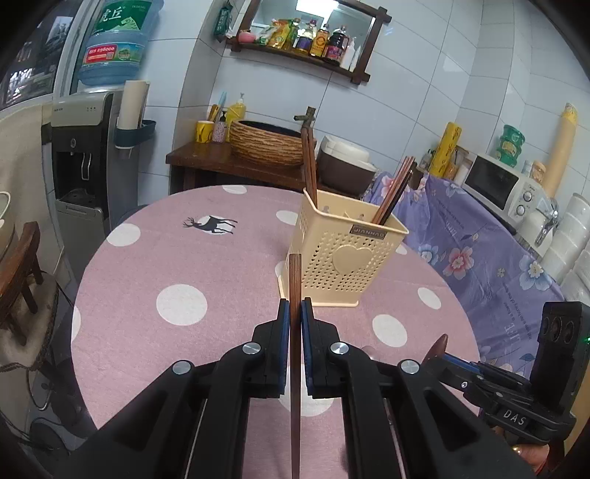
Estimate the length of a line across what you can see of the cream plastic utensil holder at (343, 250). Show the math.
Physical size ≈ 16.7 cm
Edge pixels: (328, 306), (359, 200)
Apparent size = √((359 − 328)² + (306 − 200)²) = 110 px
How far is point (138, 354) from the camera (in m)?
0.185
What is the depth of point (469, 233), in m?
0.772
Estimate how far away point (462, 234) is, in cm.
80.6
